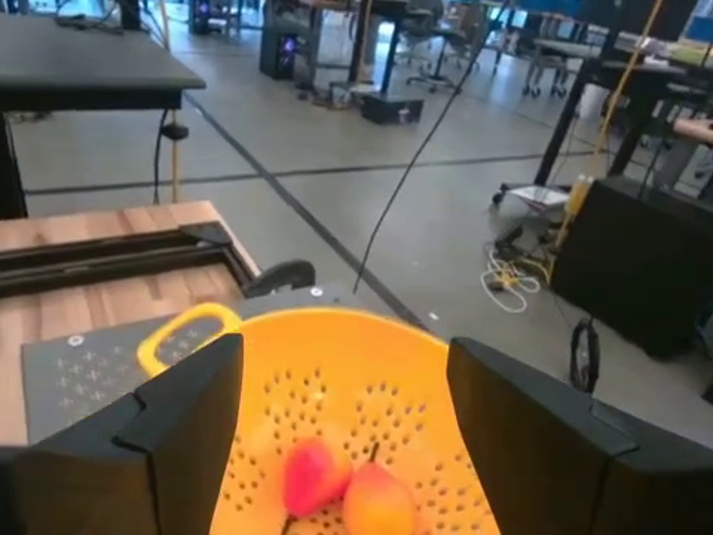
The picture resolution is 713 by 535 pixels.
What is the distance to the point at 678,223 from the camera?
1.961 metres

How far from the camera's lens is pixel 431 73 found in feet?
19.158

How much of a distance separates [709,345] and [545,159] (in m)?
1.475

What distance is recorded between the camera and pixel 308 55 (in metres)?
4.836

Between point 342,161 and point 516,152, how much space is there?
1.752m

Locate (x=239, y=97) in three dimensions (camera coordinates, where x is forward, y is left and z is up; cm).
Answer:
(442.2, 109.5, 158.8)

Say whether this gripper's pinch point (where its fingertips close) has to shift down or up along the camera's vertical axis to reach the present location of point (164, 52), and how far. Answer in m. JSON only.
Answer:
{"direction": "up", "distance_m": 0.491}

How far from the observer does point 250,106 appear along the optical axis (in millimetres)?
4214

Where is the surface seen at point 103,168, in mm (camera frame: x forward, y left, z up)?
(2727, 1505, 588)

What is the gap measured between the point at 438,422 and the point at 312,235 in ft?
7.623

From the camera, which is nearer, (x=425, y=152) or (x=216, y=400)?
(x=216, y=400)

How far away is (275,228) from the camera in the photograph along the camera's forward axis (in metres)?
2.522

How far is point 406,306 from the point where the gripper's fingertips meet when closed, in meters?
2.070

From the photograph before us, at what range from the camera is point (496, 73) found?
6.630 m

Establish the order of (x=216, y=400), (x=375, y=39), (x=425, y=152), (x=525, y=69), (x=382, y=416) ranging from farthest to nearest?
(x=525, y=69)
(x=375, y=39)
(x=425, y=152)
(x=382, y=416)
(x=216, y=400)

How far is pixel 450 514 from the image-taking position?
216mm

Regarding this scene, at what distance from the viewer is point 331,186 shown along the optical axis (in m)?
3.093

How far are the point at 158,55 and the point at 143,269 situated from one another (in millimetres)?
617

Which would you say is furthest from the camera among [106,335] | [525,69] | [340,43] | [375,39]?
[525,69]

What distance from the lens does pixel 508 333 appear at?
212.9 centimetres

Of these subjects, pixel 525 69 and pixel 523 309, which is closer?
pixel 523 309

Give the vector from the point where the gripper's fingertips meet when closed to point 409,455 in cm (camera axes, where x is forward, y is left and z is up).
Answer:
(13.2, -2.6, -7.4)

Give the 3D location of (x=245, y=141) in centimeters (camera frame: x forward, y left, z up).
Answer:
(348.0, 81.7, 92.0)

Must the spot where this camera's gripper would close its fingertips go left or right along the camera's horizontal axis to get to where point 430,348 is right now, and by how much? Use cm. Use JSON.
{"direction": "right", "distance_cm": 3.6}

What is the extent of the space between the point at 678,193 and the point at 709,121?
1.077 feet

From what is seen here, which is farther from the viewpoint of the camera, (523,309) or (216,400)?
(523,309)

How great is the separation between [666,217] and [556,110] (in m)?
4.264
